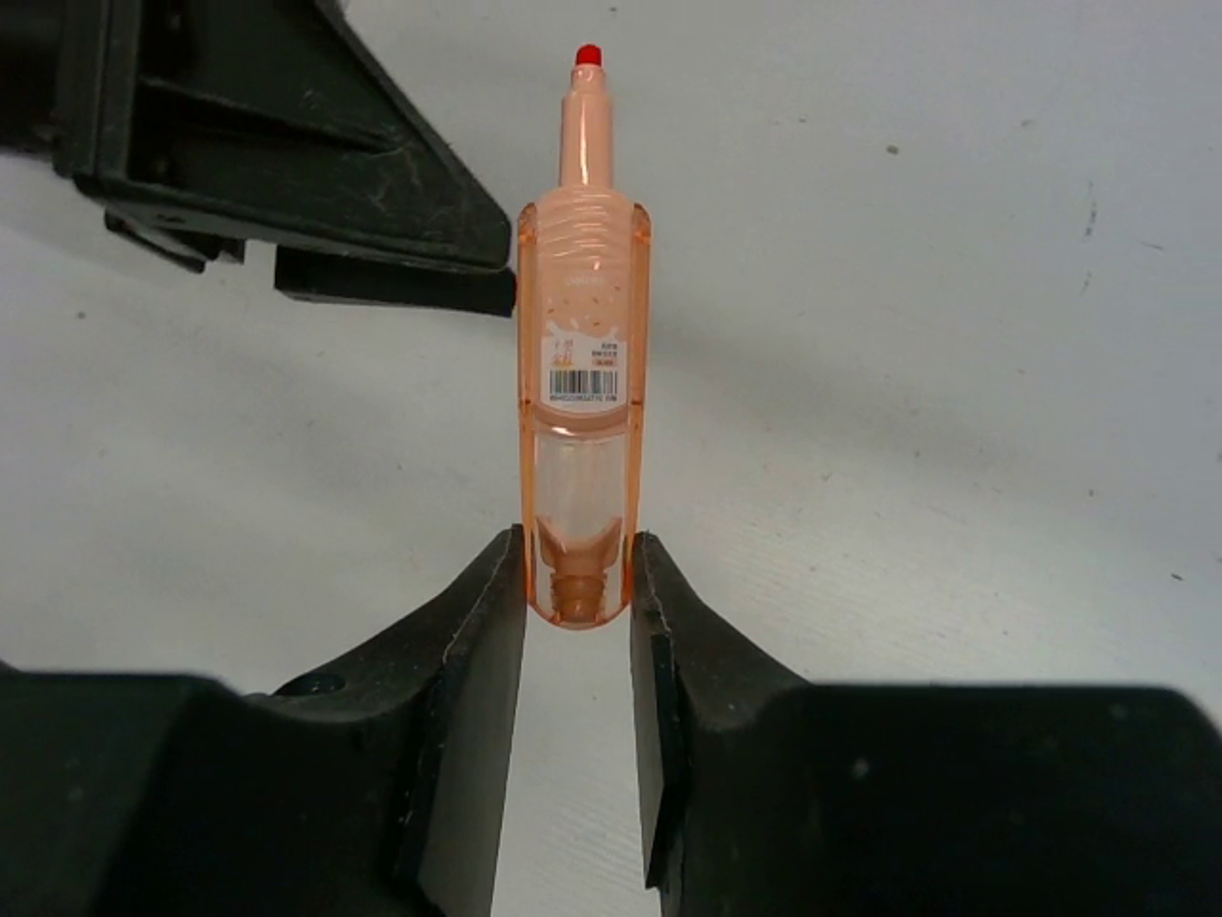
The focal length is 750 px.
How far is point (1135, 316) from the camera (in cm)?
37.9
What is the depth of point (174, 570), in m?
0.437
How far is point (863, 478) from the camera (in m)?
0.382
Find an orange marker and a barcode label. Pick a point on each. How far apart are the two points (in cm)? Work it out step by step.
Orange marker: at (577, 440), depth: about 14.4 cm
Barcode label: at (583, 379), depth: about 14.4 cm
Difference in the image plane: about 1.2 cm
Depth difference = 14.4 - 14.4 = 0.0 cm
Straight-line distance = sqrt(difference in the image plane^2 + depth difference^2) = sqrt(1.2^2 + 0.0^2) = 1.2 cm
